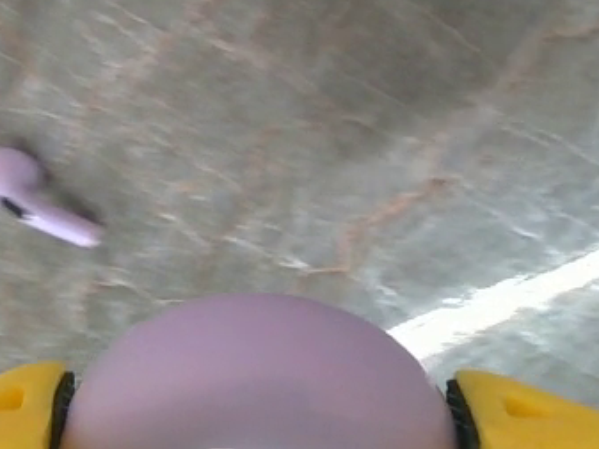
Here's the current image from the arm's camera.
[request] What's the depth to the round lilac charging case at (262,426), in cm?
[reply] Approximately 7.3 centimeters
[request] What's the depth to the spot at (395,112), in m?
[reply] Approximately 0.130 meters
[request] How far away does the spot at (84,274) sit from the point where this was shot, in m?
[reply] Approximately 0.173 meters
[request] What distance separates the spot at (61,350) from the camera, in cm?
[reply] Approximately 18.9 centimeters
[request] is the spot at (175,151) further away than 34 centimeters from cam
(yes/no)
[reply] No
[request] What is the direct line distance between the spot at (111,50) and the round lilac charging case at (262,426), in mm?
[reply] Approximately 95 millimeters
